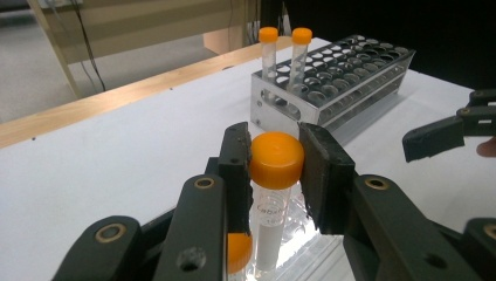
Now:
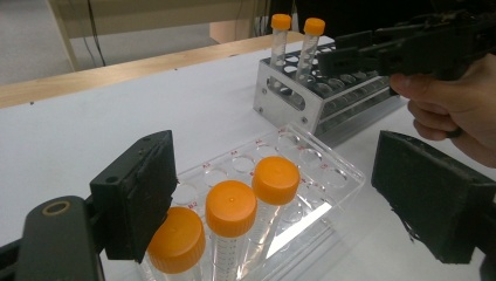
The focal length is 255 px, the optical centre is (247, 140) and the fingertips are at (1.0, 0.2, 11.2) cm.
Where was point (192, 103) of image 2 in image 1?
[190, 122]
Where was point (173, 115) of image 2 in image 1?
[172, 136]
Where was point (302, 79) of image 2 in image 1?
[295, 87]
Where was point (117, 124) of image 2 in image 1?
[118, 152]
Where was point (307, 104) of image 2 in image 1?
[302, 114]
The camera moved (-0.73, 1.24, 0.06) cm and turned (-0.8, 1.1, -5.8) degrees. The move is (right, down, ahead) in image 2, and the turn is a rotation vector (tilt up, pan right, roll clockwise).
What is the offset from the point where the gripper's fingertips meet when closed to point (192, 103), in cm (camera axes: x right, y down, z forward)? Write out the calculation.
Same point in image 1: (190, 122)
Lens distortion: small
Corrected for the turn = (190, 122) rotated by (0.8, -1.1, 5.8) degrees = (187, 112)
Parallax in y = 112 - 103 = 9 px, too small to triangulate
Depth by eye ≈ 35.7 cm
Right of the camera = (x - centre x) · depth / focal length = (192 - 247) · 35.7 / 255 = -7.7 cm
Down from the camera = (y - centre y) · depth / focal length = (103 - 140) · 35.7 / 255 = -5.2 cm
Offset = (right, down, depth) - fingertips = (-7.7, -5.2, 35.7) - (1.0, 0.2, 11.2) = (-8.7, -5.4, 24.5) cm
If I closed now, would that point be between the fingertips? no
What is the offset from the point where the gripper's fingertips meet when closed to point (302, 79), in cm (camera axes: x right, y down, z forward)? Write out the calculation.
Same point in image 1: (295, 87)
Lens distortion: small, but the parallax is too slight for a reliable depth
Depth by eye ≈ 29.0 cm
Right of the camera = (x - centre x) · depth / focal length = (302 - 247) · 29.0 / 255 = 6.3 cm
Down from the camera = (y - centre y) · depth / focal length = (79 - 140) · 29.0 / 255 = -6.9 cm
Offset = (right, down, depth) - fingertips = (6.3, -6.9, 29.0) - (1.0, 0.2, 11.2) = (5.3, -7.1, 17.8) cm
If I closed now, would that point be between the fingertips? no
